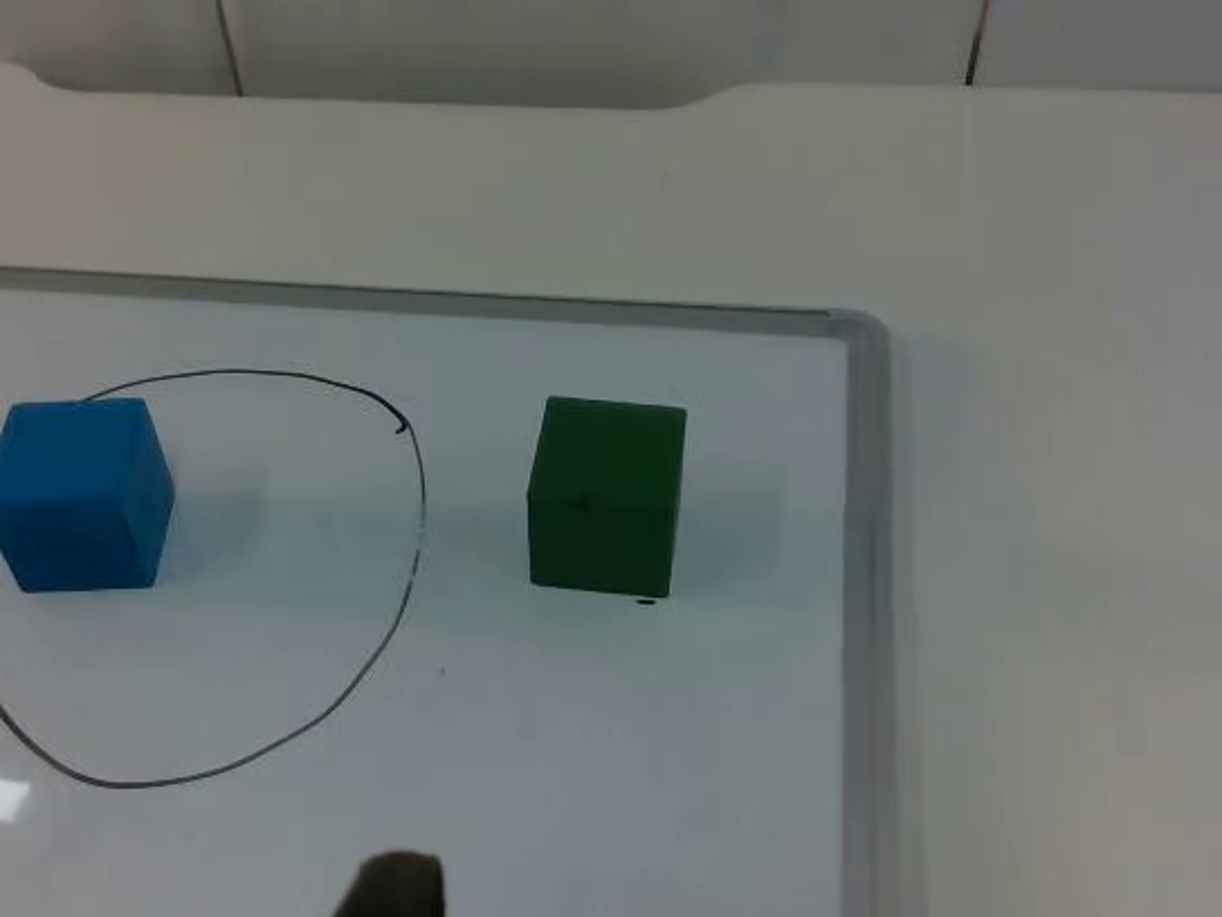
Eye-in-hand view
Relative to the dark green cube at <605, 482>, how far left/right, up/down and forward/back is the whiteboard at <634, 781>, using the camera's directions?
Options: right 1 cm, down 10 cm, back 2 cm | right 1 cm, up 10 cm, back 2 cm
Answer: right 1 cm, down 10 cm, back 2 cm
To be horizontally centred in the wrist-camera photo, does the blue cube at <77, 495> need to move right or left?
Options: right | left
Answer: right
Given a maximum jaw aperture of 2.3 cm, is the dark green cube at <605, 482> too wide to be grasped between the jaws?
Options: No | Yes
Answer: Yes
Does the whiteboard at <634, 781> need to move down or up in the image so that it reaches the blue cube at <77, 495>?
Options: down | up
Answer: up
